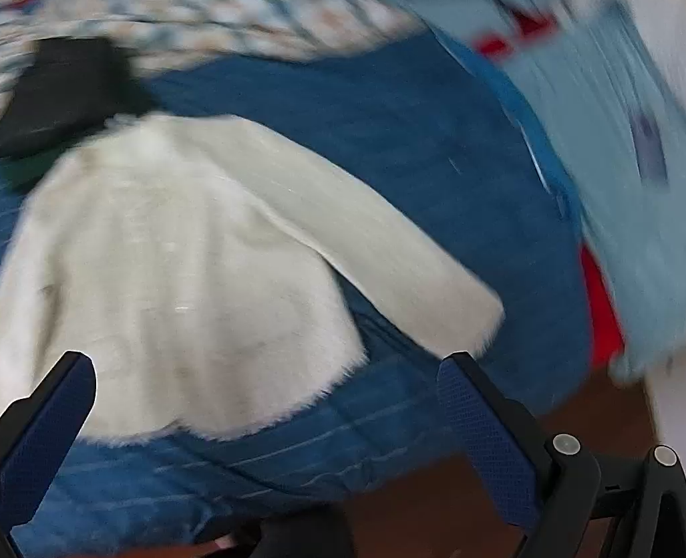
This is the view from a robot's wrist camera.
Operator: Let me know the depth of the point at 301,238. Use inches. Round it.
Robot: 23
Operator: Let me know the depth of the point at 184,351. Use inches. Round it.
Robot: 22
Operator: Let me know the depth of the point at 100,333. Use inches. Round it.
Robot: 21
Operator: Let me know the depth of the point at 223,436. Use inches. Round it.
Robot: 20
